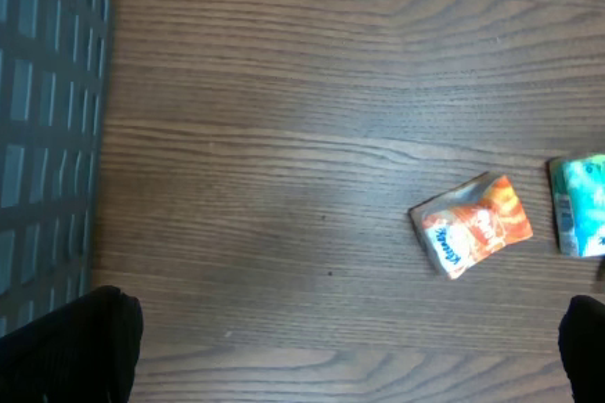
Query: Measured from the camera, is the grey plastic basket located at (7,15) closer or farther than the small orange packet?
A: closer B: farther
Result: A
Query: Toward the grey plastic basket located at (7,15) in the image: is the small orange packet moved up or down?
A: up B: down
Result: A
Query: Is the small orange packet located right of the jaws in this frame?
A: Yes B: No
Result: A
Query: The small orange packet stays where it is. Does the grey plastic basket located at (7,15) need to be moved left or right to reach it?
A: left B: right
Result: B
